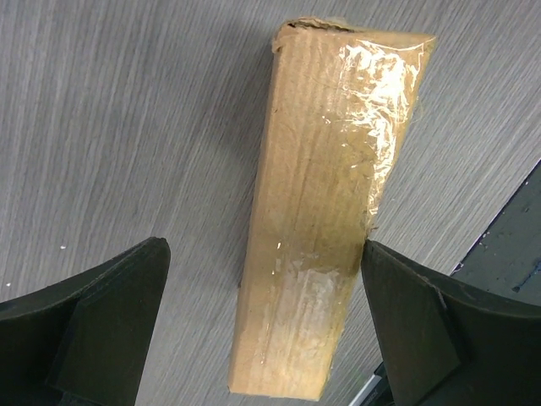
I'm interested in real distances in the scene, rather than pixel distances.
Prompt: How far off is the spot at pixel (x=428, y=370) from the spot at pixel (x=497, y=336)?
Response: 34 millimeters

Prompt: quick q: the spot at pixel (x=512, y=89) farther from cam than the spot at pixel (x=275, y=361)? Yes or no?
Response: yes

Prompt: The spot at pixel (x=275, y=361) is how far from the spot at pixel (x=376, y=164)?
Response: 109 millimeters

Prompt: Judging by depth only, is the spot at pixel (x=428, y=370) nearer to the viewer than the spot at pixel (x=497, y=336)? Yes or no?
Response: no

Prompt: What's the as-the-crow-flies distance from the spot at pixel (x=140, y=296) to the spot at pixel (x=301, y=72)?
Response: 97 millimeters

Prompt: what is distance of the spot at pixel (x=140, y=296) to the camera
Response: 116 millimeters

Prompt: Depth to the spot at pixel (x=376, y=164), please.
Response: 128 millimeters

